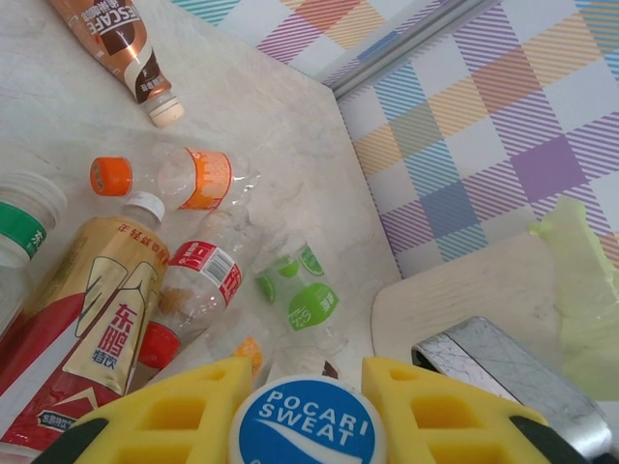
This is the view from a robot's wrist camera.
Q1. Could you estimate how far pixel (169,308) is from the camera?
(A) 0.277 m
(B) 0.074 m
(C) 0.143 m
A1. A

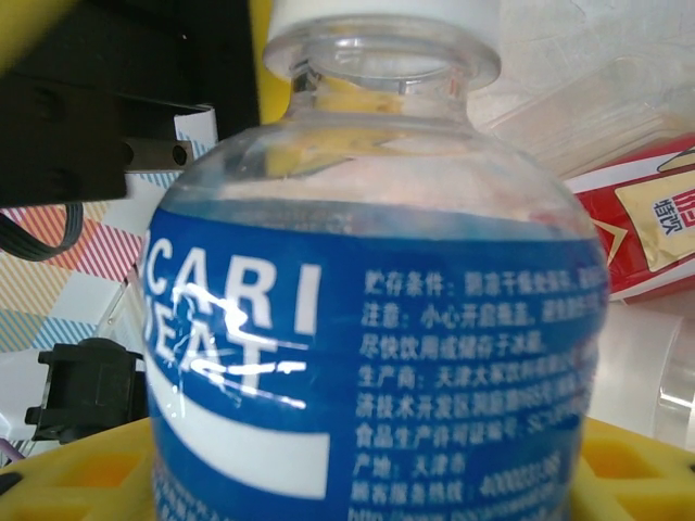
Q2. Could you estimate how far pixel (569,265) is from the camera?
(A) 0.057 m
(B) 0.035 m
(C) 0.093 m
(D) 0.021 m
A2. A

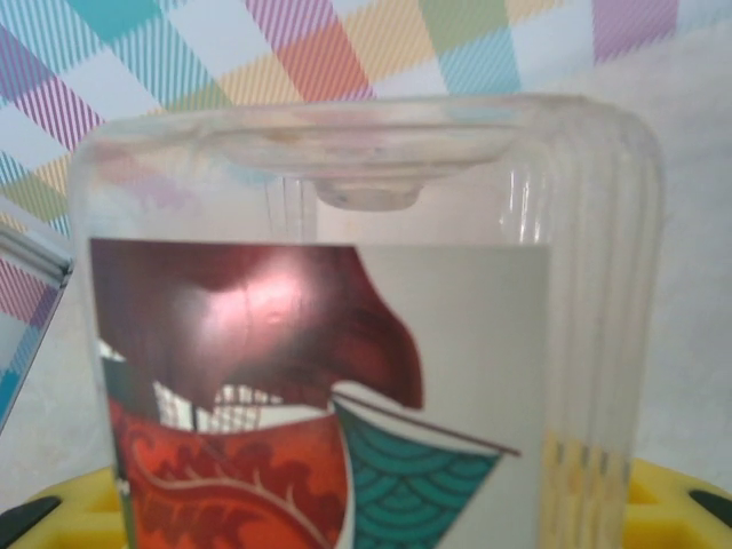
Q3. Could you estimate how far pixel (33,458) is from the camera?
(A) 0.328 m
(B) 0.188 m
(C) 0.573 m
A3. C

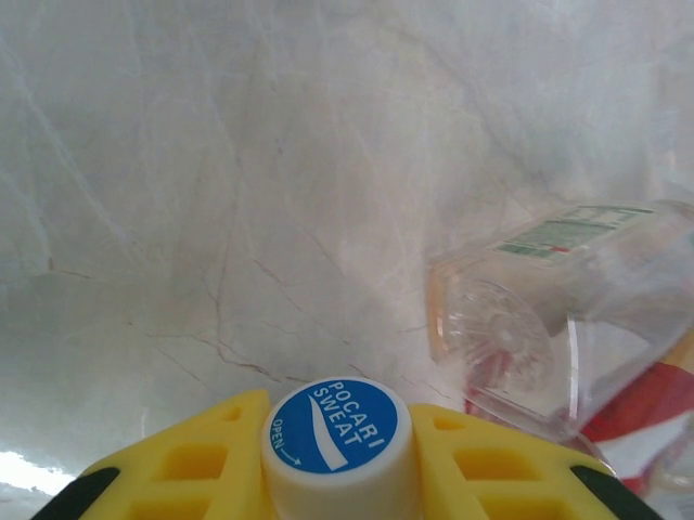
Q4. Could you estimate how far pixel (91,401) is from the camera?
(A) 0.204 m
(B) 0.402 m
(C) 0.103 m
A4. C

